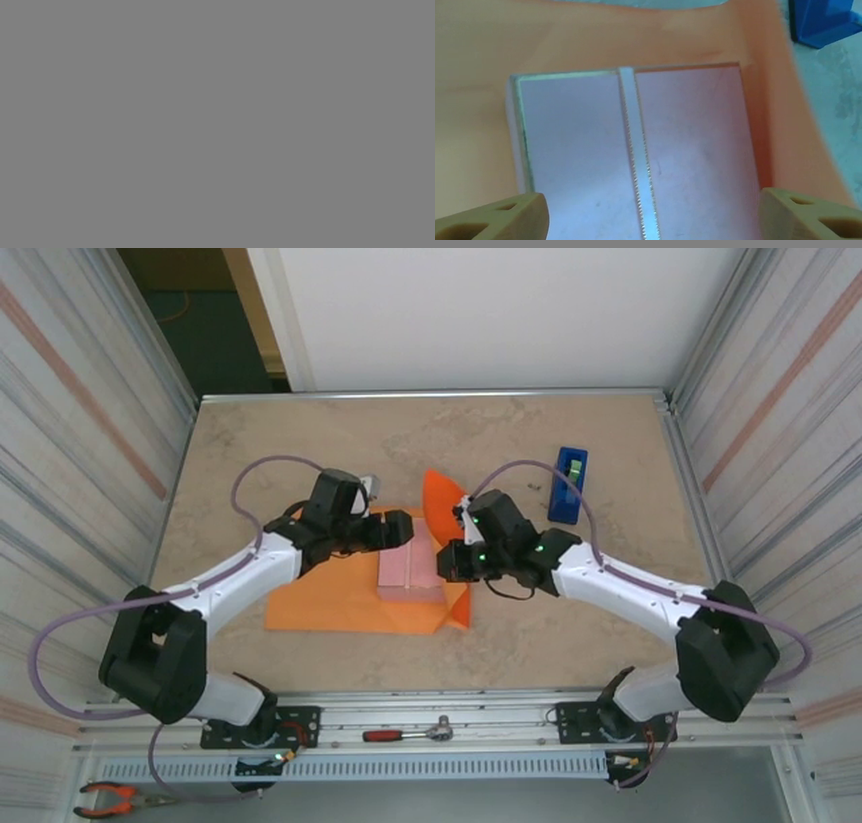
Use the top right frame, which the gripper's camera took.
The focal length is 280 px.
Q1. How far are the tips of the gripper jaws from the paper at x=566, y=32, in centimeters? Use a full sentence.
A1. Right now, the paper at x=566, y=32 is 15.3 cm from the gripper tips.

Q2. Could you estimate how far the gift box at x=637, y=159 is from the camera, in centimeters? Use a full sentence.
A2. The gift box at x=637, y=159 lies at roughly 14.6 cm from the camera.

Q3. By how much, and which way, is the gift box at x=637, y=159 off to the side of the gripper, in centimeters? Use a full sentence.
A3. The off-center distance of the gift box at x=637, y=159 from the gripper centerline is 0.7 cm left.

